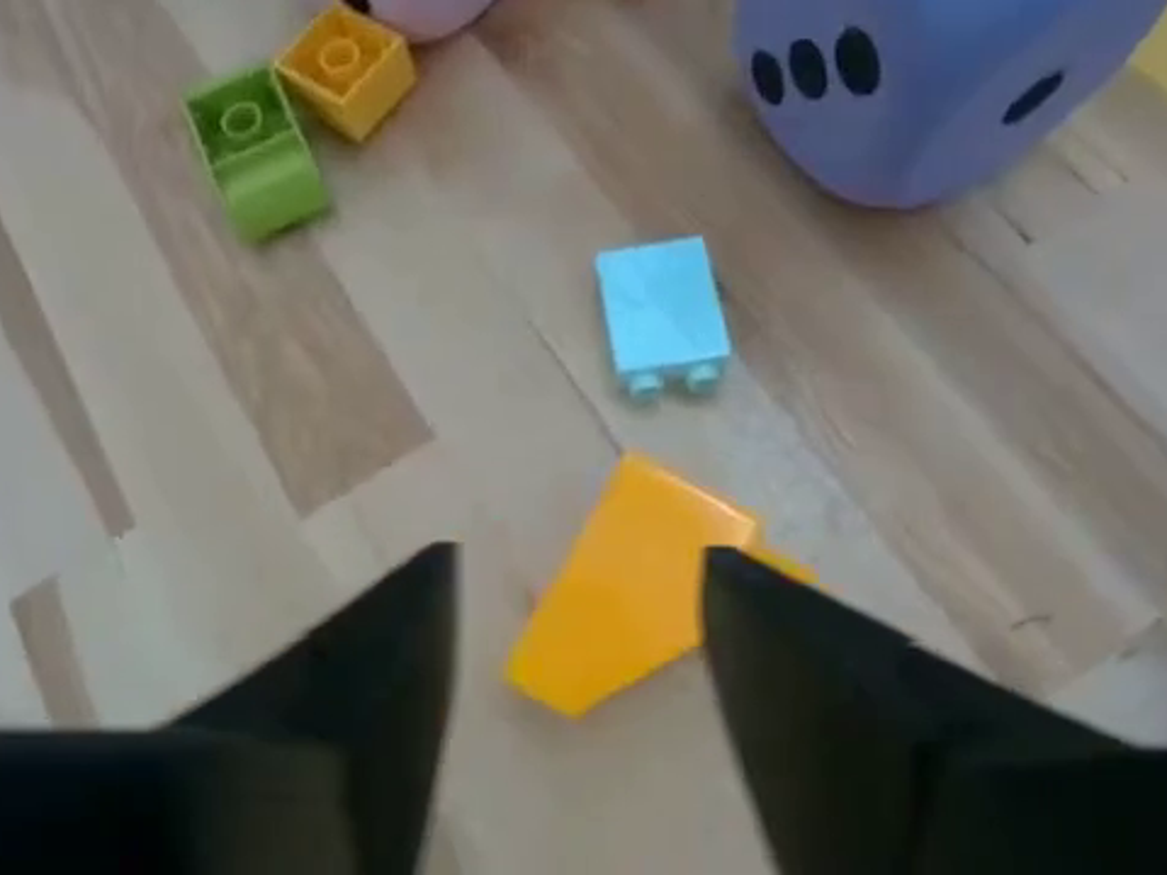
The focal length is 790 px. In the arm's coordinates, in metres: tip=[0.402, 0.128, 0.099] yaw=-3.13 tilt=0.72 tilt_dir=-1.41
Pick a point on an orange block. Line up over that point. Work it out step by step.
Orange block: at (635, 606)
Going straight down, the gripper lands at: (603, 637)
Gap right in the picture ≈ 0.007 m
Gap up in the picture ≈ 0.006 m
Picture right, in the arm's axes = (cos(yaw), sin(yaw)) = (cos(-3.13), sin(-3.13)) = (-1.000, -0.012)
Picture up, in the arm's axes = (-sin(yaw), cos(yaw)) = (0.012, -1.000)
Move = gap right · picture right + gap up · picture up = 0.007 · (-1.000, -0.012) + 0.006 · (0.012, -1.000) = (-0.007, -0.006) m
Goal = tip + move = (0.402, 0.128) + (-0.007, -0.006) = (0.395, 0.122) m
Length of the move = √((-0.007)² + (-0.006)²) = 0.009 m
Lined up already (within 0.02 m)? 0.009 < 0.02, so yes
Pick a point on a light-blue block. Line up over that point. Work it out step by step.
Light-blue block: at (662, 309)
Going straight down, the gripper lands at: (603, 637)
Gap right in the picture ≈ 0.020 m
Gap up in the picture ≈ 0.091 m
Picture right, in the arm's axes = (cos(yaw), sin(yaw)) = (cos(-3.13), sin(-3.13)) = (-1.000, -0.012)
Picture up, in the arm's axes = (-sin(yaw), cos(yaw)) = (0.012, -1.000)
Move = gap right · picture right + gap up · picture up = 0.020 · (-1.000, -0.012) + 0.091 · (0.012, -1.000) = (-0.019, -0.091) m
Goal = tip + move = (0.402, 0.128) + (-0.019, -0.091) = (0.383, 0.037) m
Length of the move = √((-0.019)² + (-0.091)²) = 0.093 m
Lined up already (within 0.02 m)? 0.093 ≥ 0.02, so no
